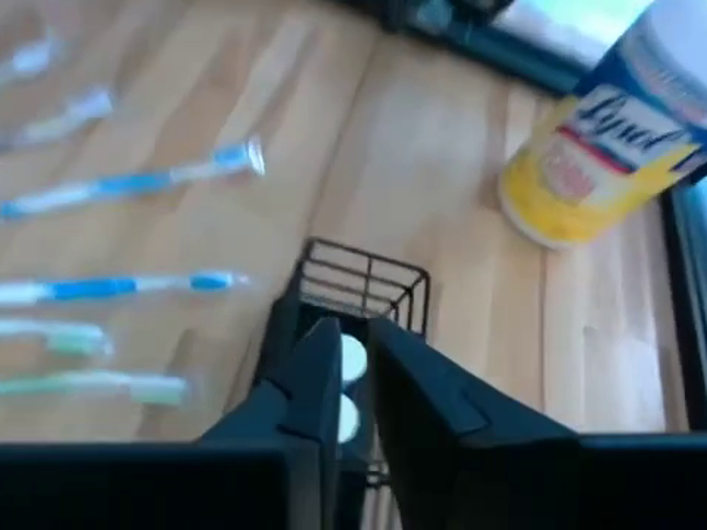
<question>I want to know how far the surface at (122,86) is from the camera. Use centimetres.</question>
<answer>40.2 cm or so.</answer>
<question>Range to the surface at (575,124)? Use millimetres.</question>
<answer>379 mm, roughly.</answer>
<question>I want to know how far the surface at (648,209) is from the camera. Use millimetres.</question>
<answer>537 mm, roughly.</answer>
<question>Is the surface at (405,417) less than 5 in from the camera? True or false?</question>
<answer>True.</answer>
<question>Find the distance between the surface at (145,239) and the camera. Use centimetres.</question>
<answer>Close to 33.9 cm.</answer>
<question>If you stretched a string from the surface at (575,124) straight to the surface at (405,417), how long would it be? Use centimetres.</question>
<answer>I'd say 36.5 cm.</answer>
